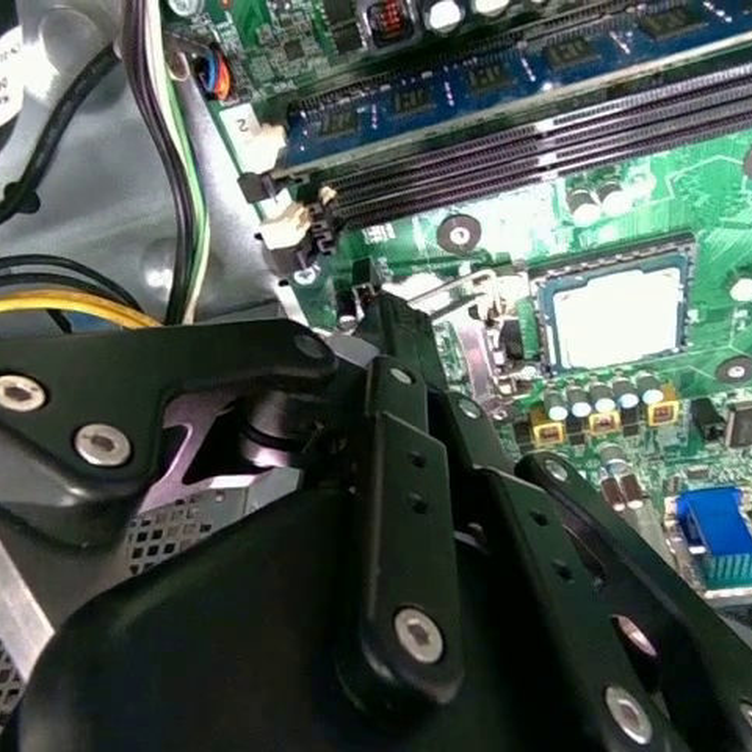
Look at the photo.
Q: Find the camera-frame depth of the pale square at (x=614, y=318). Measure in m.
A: 0.176
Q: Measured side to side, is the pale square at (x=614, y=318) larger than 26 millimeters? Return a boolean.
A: true
